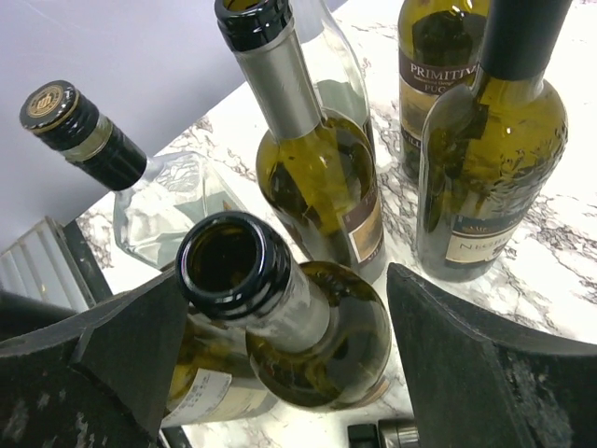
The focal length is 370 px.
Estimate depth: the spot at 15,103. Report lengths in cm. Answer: About 42.0 cm.
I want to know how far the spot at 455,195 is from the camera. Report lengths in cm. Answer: About 21.6 cm.
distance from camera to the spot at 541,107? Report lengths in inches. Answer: About 6.7 in.
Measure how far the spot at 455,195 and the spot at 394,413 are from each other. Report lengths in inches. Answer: About 8.2 in.
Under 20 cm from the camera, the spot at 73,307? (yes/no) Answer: No.
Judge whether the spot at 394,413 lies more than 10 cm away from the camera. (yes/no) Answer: Yes.
